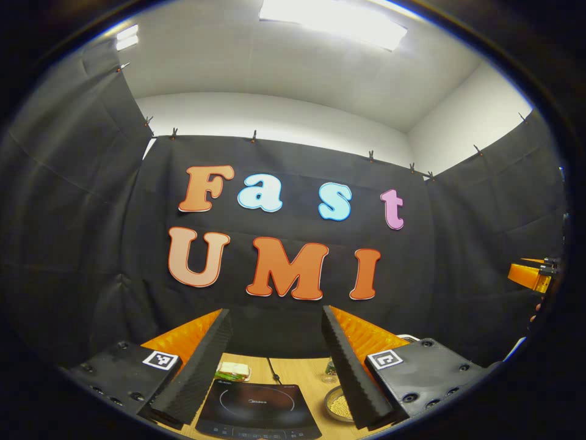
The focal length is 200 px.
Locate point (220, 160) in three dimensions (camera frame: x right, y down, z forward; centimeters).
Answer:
(-49.1, -47.1, 122.4)

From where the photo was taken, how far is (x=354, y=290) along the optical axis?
0.955 metres

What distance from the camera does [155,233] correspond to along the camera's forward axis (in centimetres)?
89.5

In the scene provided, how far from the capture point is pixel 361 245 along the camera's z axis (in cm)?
105.3

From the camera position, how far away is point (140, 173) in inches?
39.44

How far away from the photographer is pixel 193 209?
1.007 m

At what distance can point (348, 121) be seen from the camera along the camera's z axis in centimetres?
261.3

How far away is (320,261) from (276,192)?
1.678 ft

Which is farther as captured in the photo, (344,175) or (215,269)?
(344,175)

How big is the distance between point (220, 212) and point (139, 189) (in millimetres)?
602

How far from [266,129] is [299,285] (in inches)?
85.34

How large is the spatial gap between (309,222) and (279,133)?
174.7 centimetres

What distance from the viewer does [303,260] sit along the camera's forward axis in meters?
0.974

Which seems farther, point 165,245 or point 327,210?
point 327,210

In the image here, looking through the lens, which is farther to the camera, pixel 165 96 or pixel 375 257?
pixel 165 96

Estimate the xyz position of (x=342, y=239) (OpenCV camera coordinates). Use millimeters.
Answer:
(274, 123, 1053)

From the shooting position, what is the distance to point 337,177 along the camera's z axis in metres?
1.273
